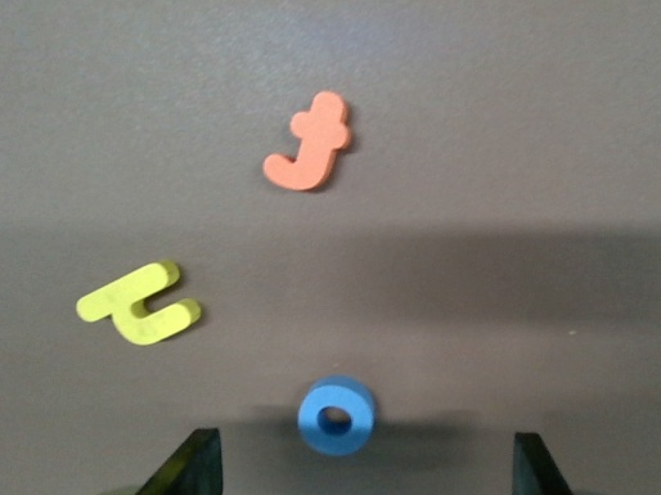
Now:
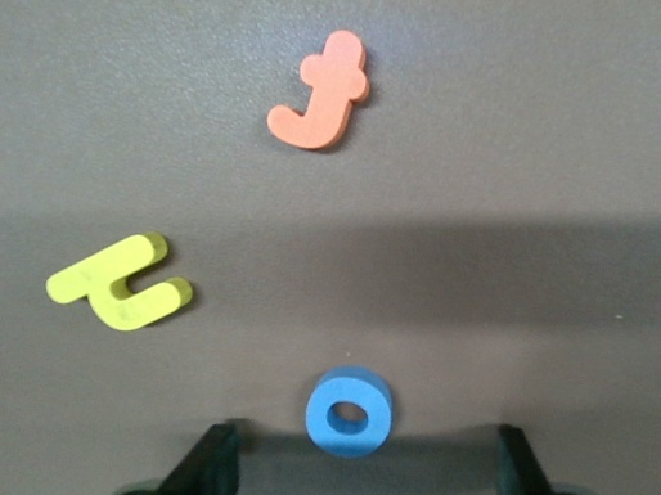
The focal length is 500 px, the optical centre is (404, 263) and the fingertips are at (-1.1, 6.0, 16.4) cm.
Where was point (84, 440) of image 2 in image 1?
[106, 439]
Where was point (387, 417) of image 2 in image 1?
[370, 420]
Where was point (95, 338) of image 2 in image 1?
[117, 351]
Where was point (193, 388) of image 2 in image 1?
[201, 395]
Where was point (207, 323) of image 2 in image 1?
[213, 337]
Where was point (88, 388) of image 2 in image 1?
[110, 395]
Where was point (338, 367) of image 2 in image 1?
[326, 376]
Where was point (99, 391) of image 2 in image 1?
[120, 397]
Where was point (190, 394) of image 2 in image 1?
[199, 399]
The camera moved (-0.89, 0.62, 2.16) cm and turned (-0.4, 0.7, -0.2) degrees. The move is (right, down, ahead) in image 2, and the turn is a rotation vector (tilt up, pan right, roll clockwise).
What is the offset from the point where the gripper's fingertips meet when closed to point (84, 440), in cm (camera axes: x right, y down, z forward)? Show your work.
Match in image 1: (106, 439)
Lens distortion: small
With the camera's turn undone = (106, 439) rotated by (0.4, -0.7, 0.2) degrees = (98, 435)
Disparity in x = 98 - 84 = 14 px
Pixels from centre = 98 - 404 = -306 px
Depth = (focal length * move right - pixels from centre * move ahead) / disparity = (500 * (-0.89) - (-306) * 2.16) / 14 = (-445 - (-660.96)) / 14 = 215.96 / 14 = 15.4 cm
Right of the camera ~ -10.0 cm
Down from the camera ~ 5.5 cm
Offset = (right, down, depth) - fingertips = (-10.0, 5.5, 15.4) - (-1.1, 6.0, 16.4) = (-8.9, -0.5, -1.0) cm
Would the fingertips close on that exact spot? no
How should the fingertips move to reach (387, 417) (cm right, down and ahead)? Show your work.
Match in image 1: (370, 420)
Lens distortion: small
With the camera's turn undone = (370, 420) rotated by (0.4, -0.7, 0.2) degrees = (363, 416)
Disparity in x = 363 - 387 = -24 px
Pixels from centre = 363 - 404 = -41 px
Depth = (focal length * move right - pixels from centre * move ahead) / disparity = (500 * (-0.89) - (-41) * 2.16) / (-24) = (-445 - (-88.56)) / (-24) = -356.44 / (-24) = 14.9 cm
Right of the camera = (x - centre x) * depth / focal length = (387 - 404) * 14.9 / 500 = -0.5 cm
Down from the camera = (y - centre y) * depth / focal length = (417 - 263) * 14.9 / 500 = 4.6 cm
Offset = (right, down, depth) - fingertips = (-0.5, 4.6, 14.9) - (-1.1, 6.0, 16.4) = (0.6, -1.4, -1.5) cm
Would the fingertips close on that exact spot? maybe
